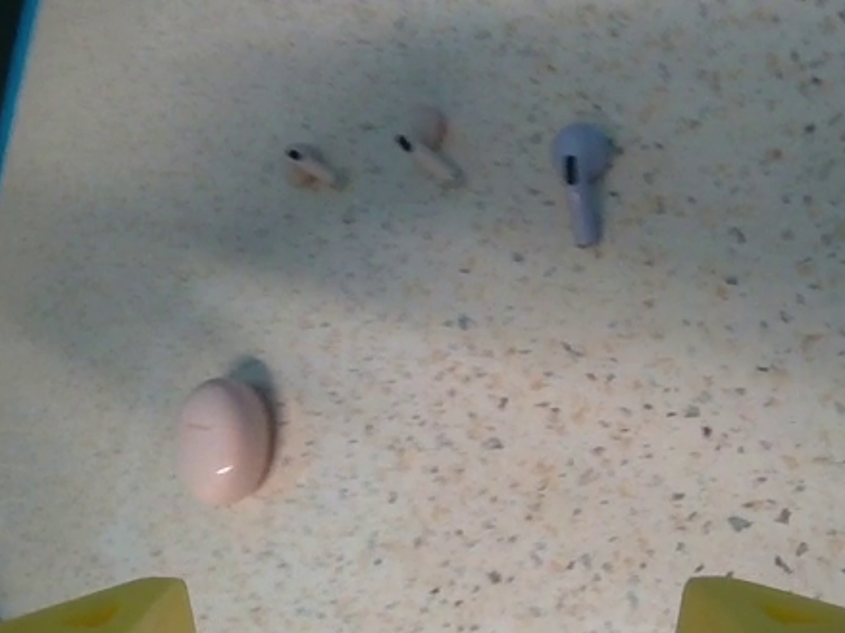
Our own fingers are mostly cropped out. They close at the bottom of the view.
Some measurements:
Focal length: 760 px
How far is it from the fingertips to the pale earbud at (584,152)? Around 5.4 in, I'd say.
